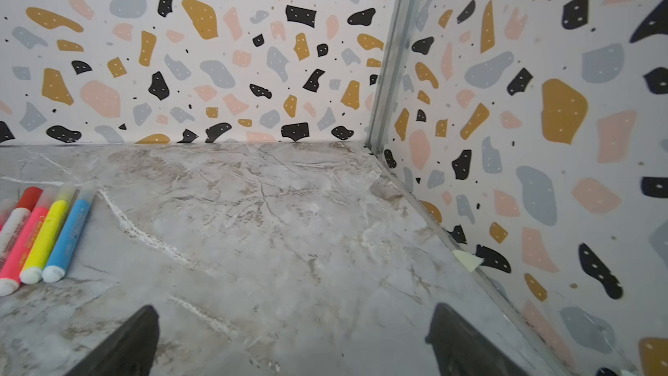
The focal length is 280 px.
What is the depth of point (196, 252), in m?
0.28
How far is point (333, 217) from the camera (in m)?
0.34
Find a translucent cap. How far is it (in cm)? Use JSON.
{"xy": [6, 206], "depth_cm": 29.6}
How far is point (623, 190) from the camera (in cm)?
23.2
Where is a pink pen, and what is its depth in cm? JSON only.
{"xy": [6, 285], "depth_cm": 22.6}
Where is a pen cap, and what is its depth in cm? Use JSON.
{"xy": [31, 196], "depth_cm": 31.1}
